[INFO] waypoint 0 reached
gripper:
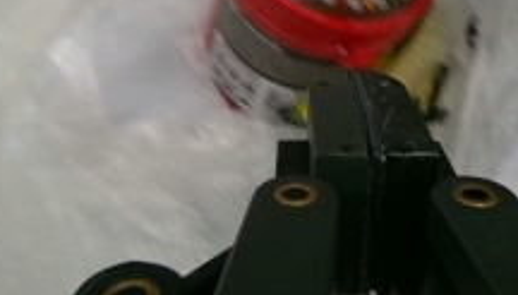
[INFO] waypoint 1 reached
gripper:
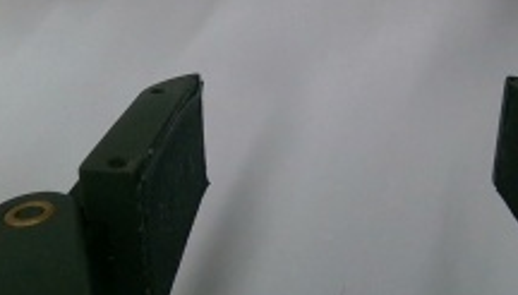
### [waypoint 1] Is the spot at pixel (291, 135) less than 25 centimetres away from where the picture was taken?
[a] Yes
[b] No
a

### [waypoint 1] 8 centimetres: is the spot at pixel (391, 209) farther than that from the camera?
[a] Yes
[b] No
a

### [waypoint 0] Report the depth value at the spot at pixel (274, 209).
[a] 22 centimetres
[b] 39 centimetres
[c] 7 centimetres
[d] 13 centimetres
c

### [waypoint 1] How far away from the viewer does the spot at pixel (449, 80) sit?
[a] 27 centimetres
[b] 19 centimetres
b

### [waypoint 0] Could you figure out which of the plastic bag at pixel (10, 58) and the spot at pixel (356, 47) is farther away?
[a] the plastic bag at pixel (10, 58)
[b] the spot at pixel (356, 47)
a

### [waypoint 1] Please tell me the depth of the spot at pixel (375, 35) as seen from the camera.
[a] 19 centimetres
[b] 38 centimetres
a

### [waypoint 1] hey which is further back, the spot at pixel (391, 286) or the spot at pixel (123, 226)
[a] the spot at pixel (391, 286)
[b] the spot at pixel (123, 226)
a

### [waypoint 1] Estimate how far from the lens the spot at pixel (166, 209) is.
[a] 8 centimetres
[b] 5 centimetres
a

